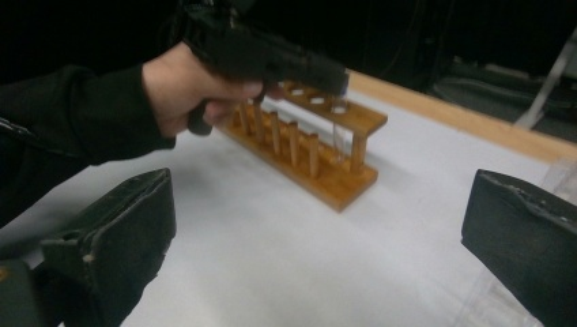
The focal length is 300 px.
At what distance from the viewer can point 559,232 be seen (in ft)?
0.200

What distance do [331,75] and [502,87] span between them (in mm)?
1946

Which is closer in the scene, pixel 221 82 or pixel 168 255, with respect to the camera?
pixel 221 82

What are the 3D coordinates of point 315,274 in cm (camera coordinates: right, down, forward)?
(2.3, 9.6, 25.5)

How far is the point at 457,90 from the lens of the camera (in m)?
1.724

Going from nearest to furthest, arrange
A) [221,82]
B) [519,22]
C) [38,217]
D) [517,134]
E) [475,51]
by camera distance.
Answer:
[221,82], [38,217], [517,134], [519,22], [475,51]

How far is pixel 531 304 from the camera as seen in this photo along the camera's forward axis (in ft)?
0.223

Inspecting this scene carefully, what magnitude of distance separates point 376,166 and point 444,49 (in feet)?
4.796

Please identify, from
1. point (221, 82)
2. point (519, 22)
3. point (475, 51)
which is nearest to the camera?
point (221, 82)

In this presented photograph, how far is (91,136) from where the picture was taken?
0.740 ft

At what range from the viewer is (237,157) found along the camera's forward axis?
38.6cm

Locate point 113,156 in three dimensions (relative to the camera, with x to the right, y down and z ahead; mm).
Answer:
(-144, -6, 243)

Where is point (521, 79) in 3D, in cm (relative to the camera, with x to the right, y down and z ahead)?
(141.7, -50.5, 177.9)

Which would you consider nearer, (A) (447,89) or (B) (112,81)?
(B) (112,81)

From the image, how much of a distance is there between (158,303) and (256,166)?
181 mm

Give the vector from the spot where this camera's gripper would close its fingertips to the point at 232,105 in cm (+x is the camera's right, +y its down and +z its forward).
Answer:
(-5.6, -5.5, 14.0)

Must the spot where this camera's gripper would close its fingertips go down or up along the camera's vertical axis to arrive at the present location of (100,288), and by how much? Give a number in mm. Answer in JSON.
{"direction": "down", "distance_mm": 18}

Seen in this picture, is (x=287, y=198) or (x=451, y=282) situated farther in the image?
(x=287, y=198)

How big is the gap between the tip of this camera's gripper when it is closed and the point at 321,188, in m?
0.203

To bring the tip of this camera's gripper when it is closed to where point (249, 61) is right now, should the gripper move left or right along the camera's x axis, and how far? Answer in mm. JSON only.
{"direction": "left", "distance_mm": 36}

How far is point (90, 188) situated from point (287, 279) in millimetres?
269

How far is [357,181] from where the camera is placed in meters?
0.316

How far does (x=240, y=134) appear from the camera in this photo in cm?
39.7

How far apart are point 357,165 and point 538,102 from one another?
5.090 feet

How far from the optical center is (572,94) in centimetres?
158.1

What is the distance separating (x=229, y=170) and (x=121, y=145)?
14.6 centimetres

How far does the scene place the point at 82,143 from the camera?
226mm
